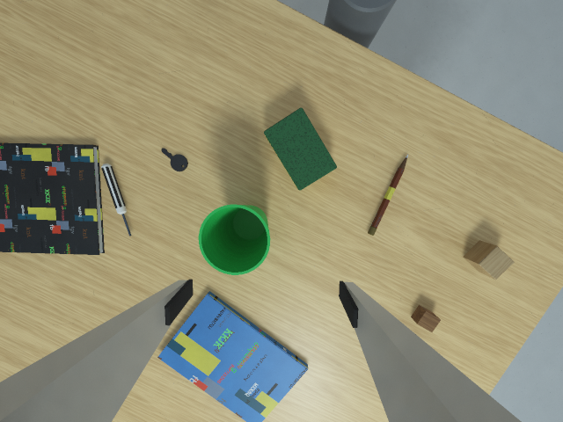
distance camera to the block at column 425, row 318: 15.1 inches
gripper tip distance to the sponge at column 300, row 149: 9.0 inches
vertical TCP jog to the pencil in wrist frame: Up by 1.3 inches
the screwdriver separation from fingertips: 13.2 inches
